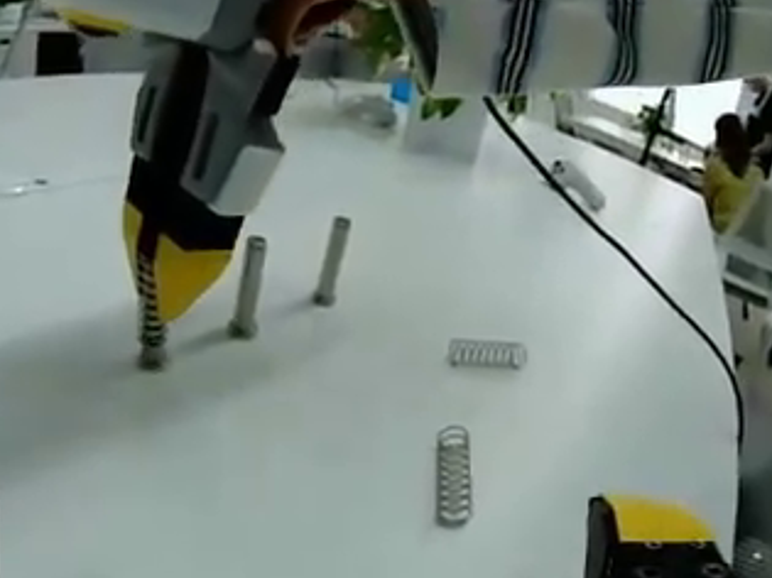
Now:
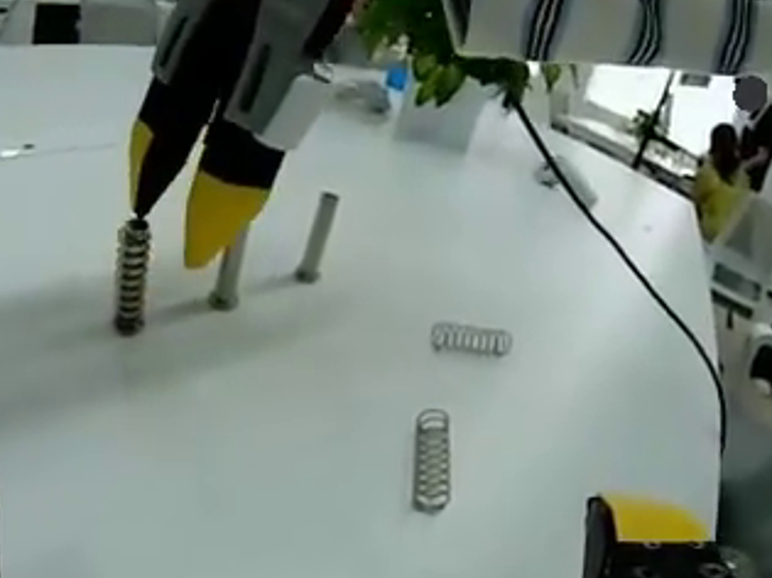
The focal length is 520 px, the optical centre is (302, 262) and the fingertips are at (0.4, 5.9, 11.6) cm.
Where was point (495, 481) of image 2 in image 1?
[515, 493]
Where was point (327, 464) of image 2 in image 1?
[349, 485]
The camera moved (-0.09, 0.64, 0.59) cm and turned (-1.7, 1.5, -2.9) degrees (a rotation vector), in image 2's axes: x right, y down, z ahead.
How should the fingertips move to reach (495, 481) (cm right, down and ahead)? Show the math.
Match in image 1: (515, 493)
Lens distortion: too large to triangulate
Estimated depth ≈ 21.5 cm
Right of the camera ≈ 9.0 cm
Down from the camera ≈ 10.2 cm
Offset = (right, down, depth) − fingertips = (9.0, 10.2, 21.5) − (0.4, 5.9, 11.6) = (8.6, 4.3, 9.9) cm
Between the fingers? no
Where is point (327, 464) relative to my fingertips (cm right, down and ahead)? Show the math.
Match in image 1: (349, 485)
Lens distortion: too large to triangulate
Estimated depth ≈ 20.6 cm
Right of the camera ≈ 1.0 cm
Down from the camera ≈ 8.5 cm
Offset = (right, down, depth) − fingertips = (1.0, 8.5, 20.6) − (0.4, 5.9, 11.6) = (0.6, 2.6, 9.0) cm
Between the fingers? no
